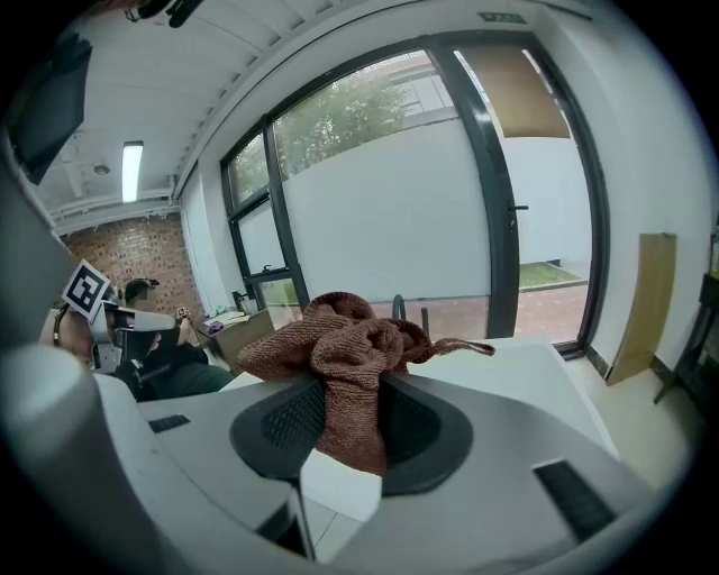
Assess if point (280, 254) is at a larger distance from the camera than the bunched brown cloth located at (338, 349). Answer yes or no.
Yes
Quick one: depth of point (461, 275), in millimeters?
1015
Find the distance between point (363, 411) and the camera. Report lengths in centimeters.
8.4
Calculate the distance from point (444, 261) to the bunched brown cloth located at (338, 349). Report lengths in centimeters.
113.4
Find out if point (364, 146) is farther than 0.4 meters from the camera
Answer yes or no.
Yes
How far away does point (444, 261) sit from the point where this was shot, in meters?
1.035
